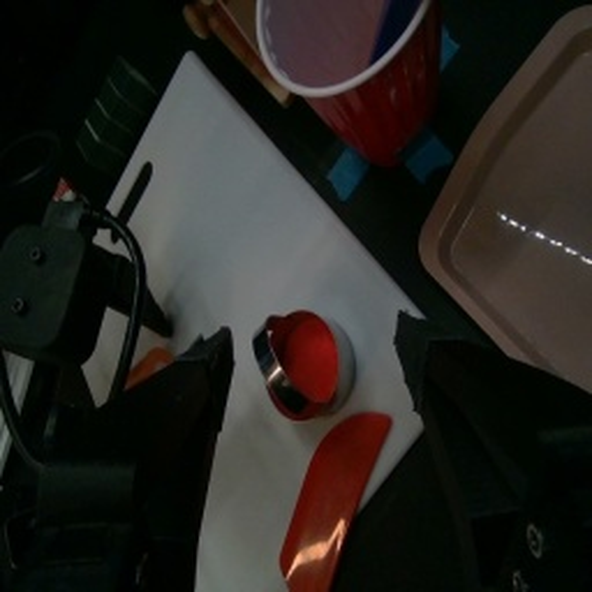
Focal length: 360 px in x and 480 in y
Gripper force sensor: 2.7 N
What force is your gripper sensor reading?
2.7 N

Estimate depth: the pink tray located at 521,209.
9.3 inches, roughly.

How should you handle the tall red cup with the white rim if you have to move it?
Grip it gently and keep it upright

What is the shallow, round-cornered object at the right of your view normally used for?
It's a tray, normally used for holding or carrying things.

Depth difference? the spot at pixel 179,100 vs. the spot at pixel 290,500.
Depth difference is 5.9 inches.

If I'm looking through this camera, how far away is the point located at 336,498?
10.5 inches, roughly.

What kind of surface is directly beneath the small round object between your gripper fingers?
A white board, like a cutting board

